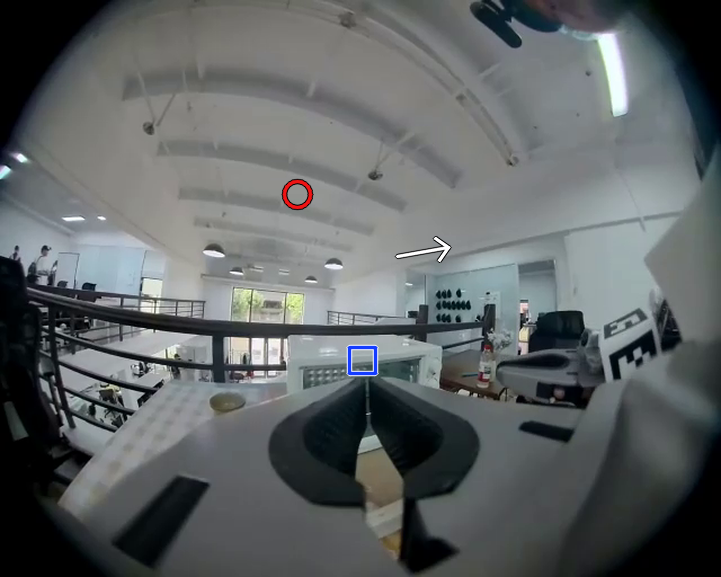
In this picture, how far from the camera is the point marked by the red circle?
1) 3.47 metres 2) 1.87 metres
1)
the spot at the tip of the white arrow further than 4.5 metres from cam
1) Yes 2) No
2)
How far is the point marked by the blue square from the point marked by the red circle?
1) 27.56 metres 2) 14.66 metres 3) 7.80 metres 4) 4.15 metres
4)
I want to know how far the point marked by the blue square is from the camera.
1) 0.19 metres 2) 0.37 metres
2)
